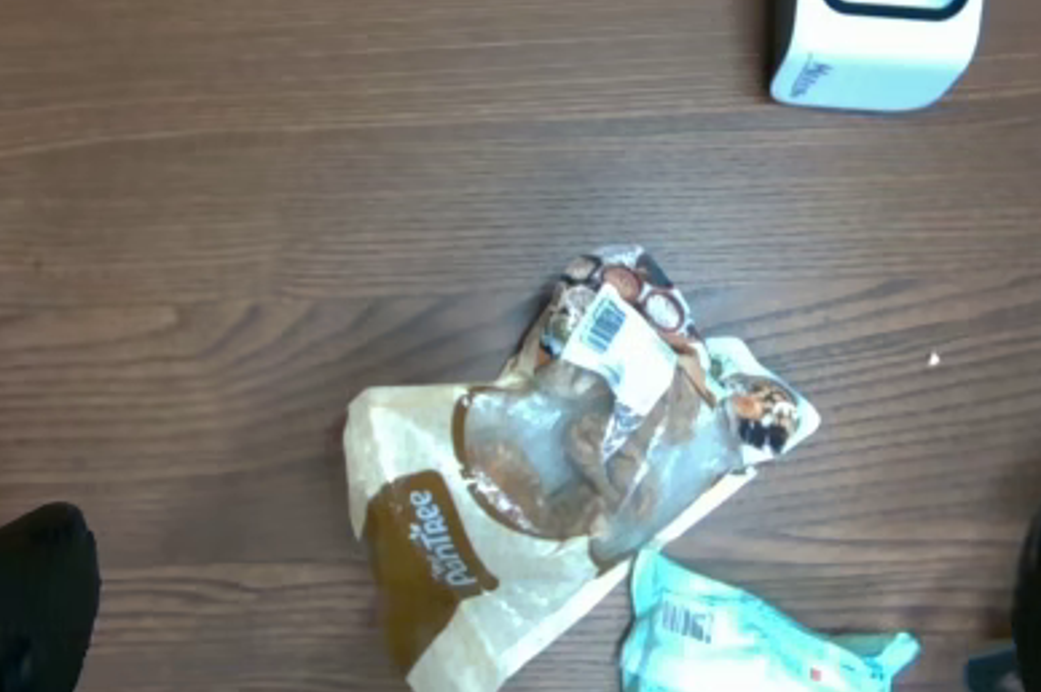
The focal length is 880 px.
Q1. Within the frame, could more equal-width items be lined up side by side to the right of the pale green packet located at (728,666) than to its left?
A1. no

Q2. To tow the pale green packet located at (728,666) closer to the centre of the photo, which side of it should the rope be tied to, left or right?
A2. left

